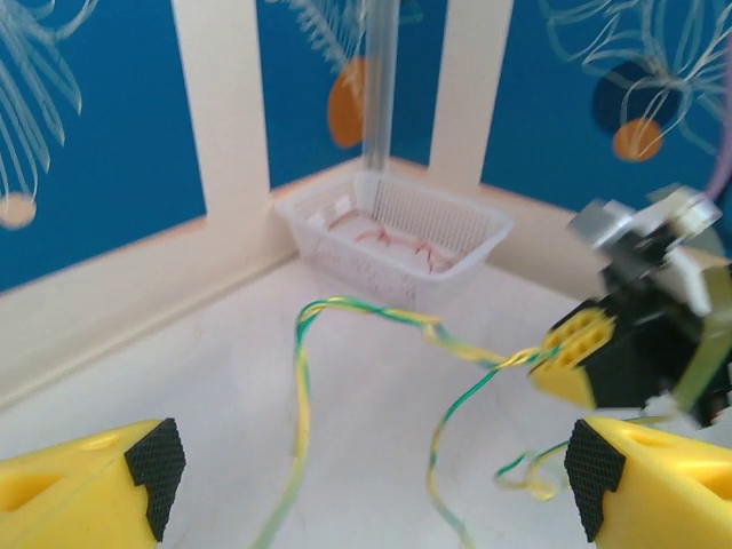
> How much further away from here is the spot at pixel 183,291 than the spot at pixel 249,450?
Options: 0.44 meters | 0.98 meters | 0.20 meters
0.20 meters
> How much distance separates the camera from the spot at pixel 0,422?
Options: 2.38 meters | 0.51 meters | 0.23 meters | 1.10 meters
0.51 meters
> Could you check which is nearer to the camera, the spot at pixel 222,117 or the spot at pixel 655,312?
Options: the spot at pixel 655,312 | the spot at pixel 222,117
the spot at pixel 655,312
> From the camera, how far is the spot at pixel 421,447?
Options: 2.38 meters | 5.18 meters | 0.50 meters | 1.09 meters
0.50 meters
> Can you tell how far the spot at pixel 78,434 is from the camera?
Options: 2.21 meters | 0.24 meters | 0.50 meters | 1.05 meters
0.50 meters
